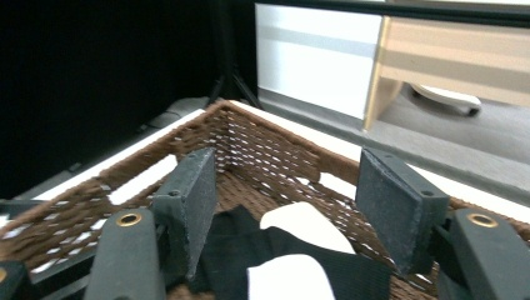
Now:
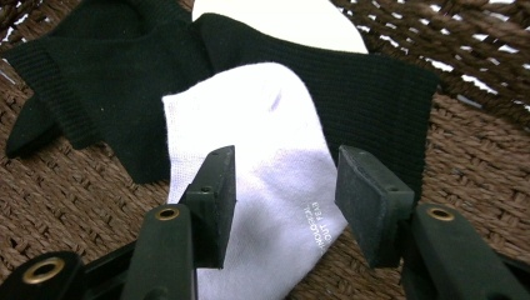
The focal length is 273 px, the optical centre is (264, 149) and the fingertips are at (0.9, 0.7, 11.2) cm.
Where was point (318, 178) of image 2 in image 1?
out of view
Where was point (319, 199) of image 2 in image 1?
out of view
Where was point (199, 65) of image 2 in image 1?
[267, 252]
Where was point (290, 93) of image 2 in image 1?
[314, 272]
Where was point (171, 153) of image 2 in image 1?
[251, 299]
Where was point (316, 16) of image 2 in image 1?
[325, 231]
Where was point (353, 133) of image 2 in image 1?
[348, 295]
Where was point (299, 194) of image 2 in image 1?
out of view
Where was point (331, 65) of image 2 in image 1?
[335, 258]
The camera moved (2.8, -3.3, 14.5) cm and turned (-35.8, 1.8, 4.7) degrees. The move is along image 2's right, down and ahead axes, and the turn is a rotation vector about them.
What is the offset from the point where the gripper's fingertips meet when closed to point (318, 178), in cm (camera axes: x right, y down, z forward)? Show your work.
Same point in image 1: out of view, so can't triangulate
Depth by eye ≈ 11.2 cm
Right of the camera = (x - centre x) × depth / focal length = (318 - 264) × 11.2 / 273 = 2.2 cm
Down from the camera = (y - centre y) × depth / focal length = (178 - 149) × 11.2 / 273 = 1.2 cm
Offset = (right, down, depth) - fingertips = (2.2, 1.2, 11.2) - (0.9, 0.7, 11.2) = (1.3, 0.5, 0.0) cm
Would closing now pinch that exact spot? yes
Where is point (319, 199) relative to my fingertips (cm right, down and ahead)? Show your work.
Same point in image 1: out of view, so can't triangulate
Depth by eye ≈ 11.5 cm
Right of the camera = (x - centre x) × depth / focal length = (319 - 264) × 11.5 / 273 = 2.3 cm
Down from the camera = (y - centre y) × depth / focal length = (199 - 149) × 11.5 / 273 = 2.1 cm
Offset = (right, down, depth) - fingertips = (2.3, 2.1, 11.5) - (0.9, 0.7, 11.2) = (1.4, 1.4, 0.3) cm
Would closing now pinch that exact spot? maybe
